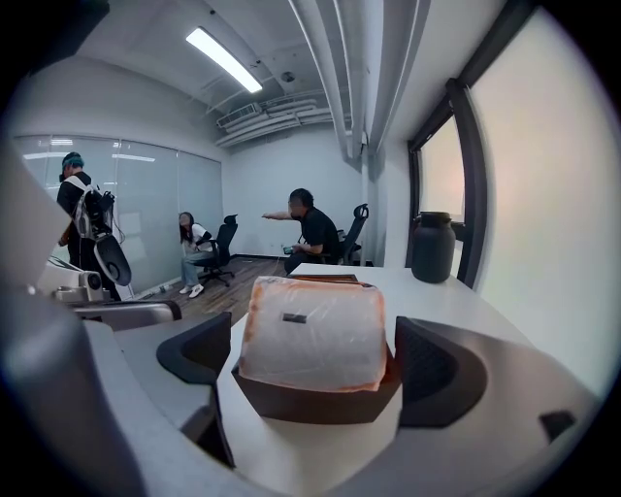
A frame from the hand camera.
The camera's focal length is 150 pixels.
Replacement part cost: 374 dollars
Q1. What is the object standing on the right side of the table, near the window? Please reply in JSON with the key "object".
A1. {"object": "black jar-like container with a lid"}

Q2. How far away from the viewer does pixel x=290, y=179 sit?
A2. around 2.75 m

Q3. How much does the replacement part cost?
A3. The replacement part costs 374 dollars.

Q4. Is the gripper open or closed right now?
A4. The gripper is open.

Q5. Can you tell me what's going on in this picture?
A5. A robot gripper is positioned around a plastic-wrapped package in a dark box on a white table, with three people in the office room behind it.

